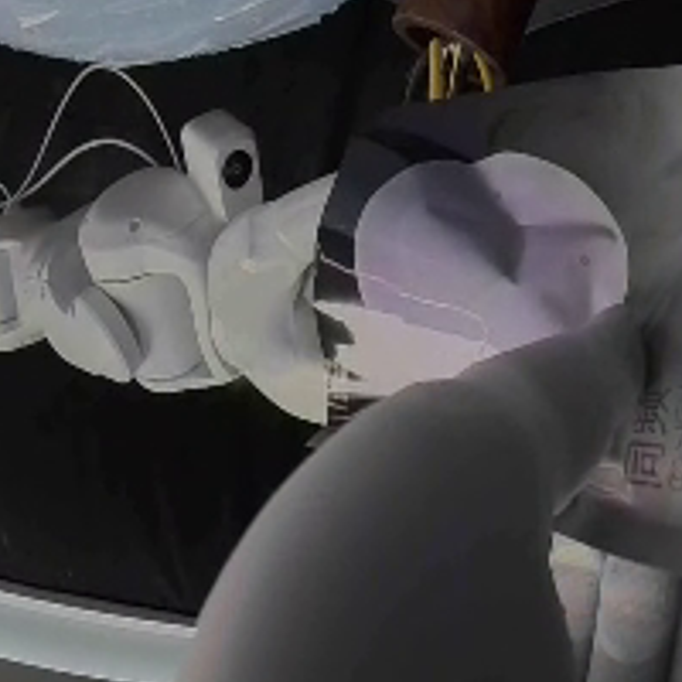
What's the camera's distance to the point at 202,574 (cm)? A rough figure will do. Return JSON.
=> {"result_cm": 147}
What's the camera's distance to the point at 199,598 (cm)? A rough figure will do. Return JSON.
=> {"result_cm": 149}
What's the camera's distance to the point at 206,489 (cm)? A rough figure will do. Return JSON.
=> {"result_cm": 138}
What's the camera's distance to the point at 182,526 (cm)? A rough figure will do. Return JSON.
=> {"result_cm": 141}
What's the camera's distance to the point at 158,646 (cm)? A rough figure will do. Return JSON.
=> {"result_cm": 140}
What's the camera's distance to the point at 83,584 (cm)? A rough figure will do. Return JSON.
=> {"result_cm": 144}
